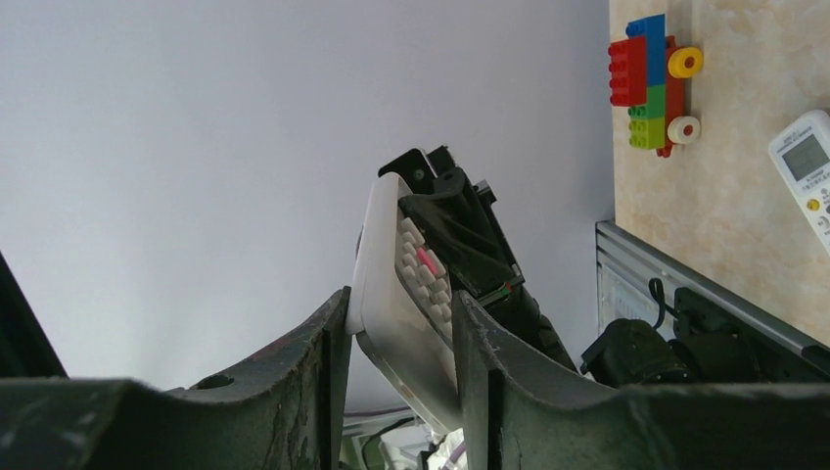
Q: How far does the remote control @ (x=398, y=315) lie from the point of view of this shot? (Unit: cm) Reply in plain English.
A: About 12.3 cm from the camera.
